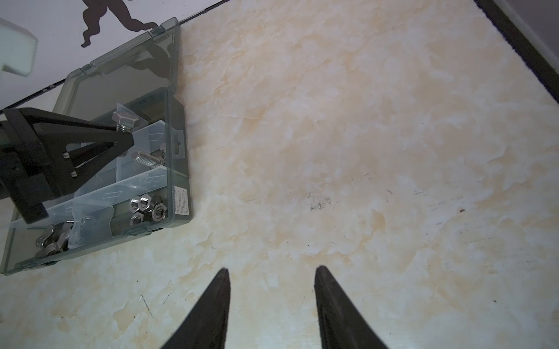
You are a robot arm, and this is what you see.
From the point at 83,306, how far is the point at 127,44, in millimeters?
468
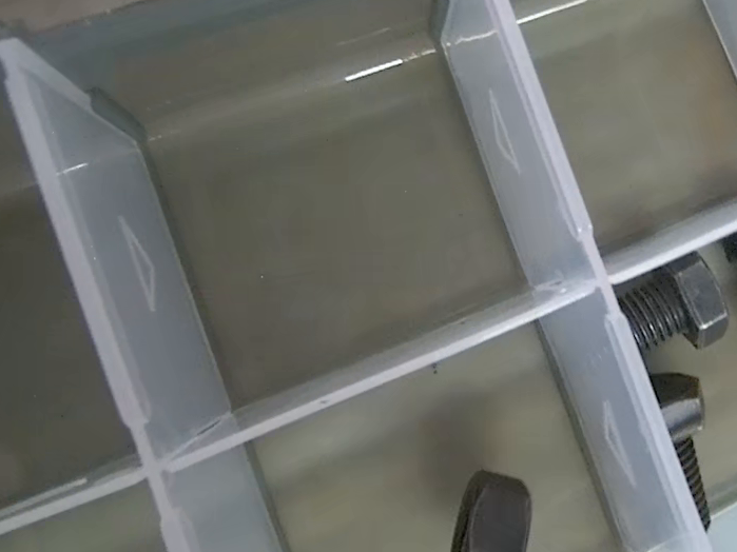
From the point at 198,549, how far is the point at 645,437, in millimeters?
71
